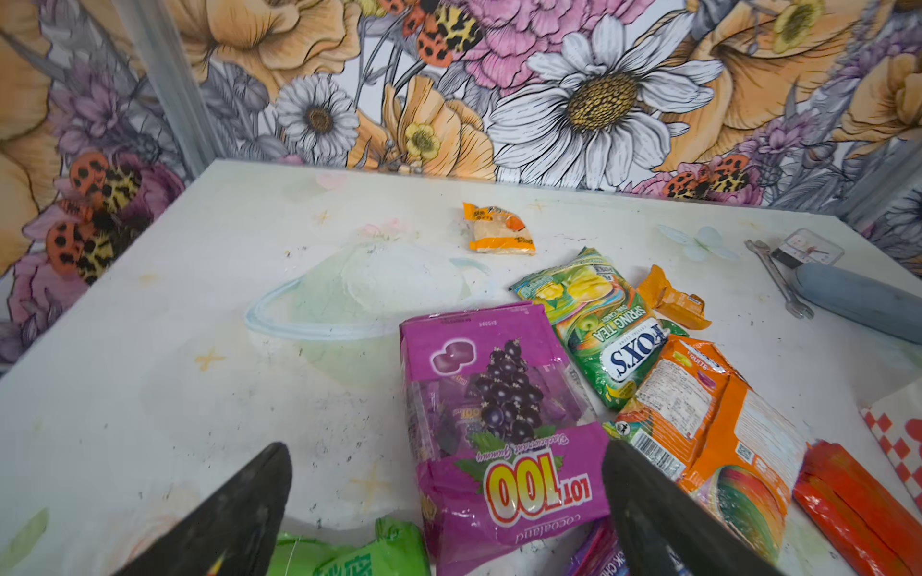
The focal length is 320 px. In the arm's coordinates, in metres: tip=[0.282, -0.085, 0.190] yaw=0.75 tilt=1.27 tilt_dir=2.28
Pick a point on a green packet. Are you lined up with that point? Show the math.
Green packet: pixel (395, 555)
Spot straight below the gripper: (419, 558)
Offset right in the image ≈ -0.014 m
Offset up in the image ≈ 0.001 m
Image right, in the arm's axes = (cos(yaw), sin(yaw)) = (cos(0.75), sin(0.75)) = (0.732, 0.682)
Image up, in the arm's axes = (-sin(yaw), cos(yaw)) = (-0.682, 0.732)
Move = offset right × image right + offset up × image up = -0.014 × (0.732, 0.682) + 0.001 × (-0.682, 0.732) = (-0.011, -0.009) m
Target = tip + move = (0.282, -0.085) + (-0.011, -0.009) = (0.271, -0.094) m
Distance to move = √((-0.011)² + (-0.009)²) = 0.014 m
Lined up (within 0.02 m)? 0.014 < 0.02, so yes
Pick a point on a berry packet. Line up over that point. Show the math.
Berry packet: pixel (507, 435)
Spot straight below the gripper: (419, 558)
Offset right in the image ≈ 0.053 m
Offset up in the image ≈ 0.052 m
Image right, in the arm's axes = (cos(yaw), sin(yaw)) = (cos(0.75), sin(0.75)) = (0.732, 0.682)
Image up, in the arm's axes = (-sin(yaw), cos(yaw)) = (-0.682, 0.732)
Move = offset right × image right + offset up × image up = 0.053 × (0.732, 0.682) + 0.052 × (-0.682, 0.732) = (0.003, 0.074) m
Target = tip + move = (0.282, -0.085) + (0.003, 0.074) = (0.285, -0.011) m
Distance to move = √(0.003² + 0.074²) = 0.074 m
Lined up already (within 0.02 m)? 0.074 ≥ 0.02, so no
